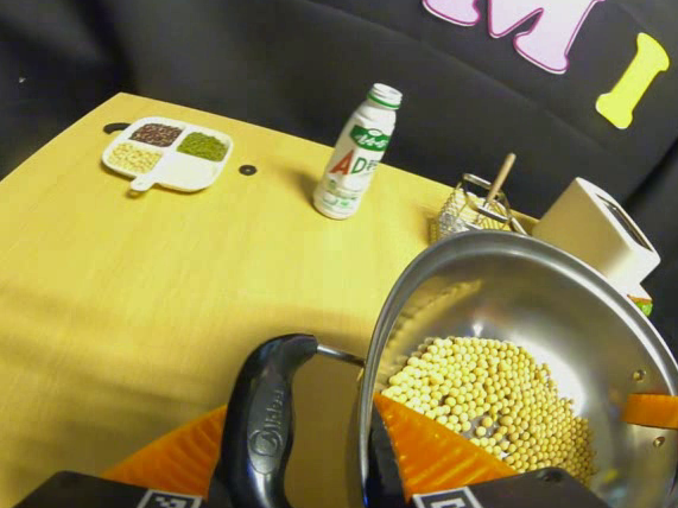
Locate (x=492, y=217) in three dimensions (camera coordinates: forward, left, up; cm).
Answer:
(51.9, -22.4, 5.6)

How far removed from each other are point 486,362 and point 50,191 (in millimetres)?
485

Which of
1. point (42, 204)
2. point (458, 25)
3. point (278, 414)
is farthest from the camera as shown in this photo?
point (458, 25)

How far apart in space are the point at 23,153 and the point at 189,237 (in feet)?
1.84

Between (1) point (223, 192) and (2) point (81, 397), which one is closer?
(2) point (81, 397)

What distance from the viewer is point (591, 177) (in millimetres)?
828

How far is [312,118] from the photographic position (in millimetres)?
665

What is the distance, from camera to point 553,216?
64.1cm

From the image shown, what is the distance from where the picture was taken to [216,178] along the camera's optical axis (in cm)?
45.9

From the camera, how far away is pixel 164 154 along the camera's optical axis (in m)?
0.45

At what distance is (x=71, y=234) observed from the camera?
1.067 feet

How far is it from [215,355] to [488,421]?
0.22m

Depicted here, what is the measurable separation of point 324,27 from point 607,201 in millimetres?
625

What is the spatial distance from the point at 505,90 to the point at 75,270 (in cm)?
79.6

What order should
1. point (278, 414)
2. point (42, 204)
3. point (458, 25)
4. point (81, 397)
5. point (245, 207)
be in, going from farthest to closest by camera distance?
point (458, 25) → point (245, 207) → point (42, 204) → point (81, 397) → point (278, 414)

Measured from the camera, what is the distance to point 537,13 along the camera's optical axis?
0.53m

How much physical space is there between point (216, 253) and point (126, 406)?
0.21 m

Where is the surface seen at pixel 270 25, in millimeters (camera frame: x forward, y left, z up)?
(526, 108, 437)

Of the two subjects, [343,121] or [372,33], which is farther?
[343,121]

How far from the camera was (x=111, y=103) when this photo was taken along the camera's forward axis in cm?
53.0

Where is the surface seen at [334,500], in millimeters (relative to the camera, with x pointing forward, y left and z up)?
(237, -2, -218)

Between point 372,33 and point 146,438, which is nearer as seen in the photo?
point 146,438

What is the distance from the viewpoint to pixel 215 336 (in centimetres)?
31.9
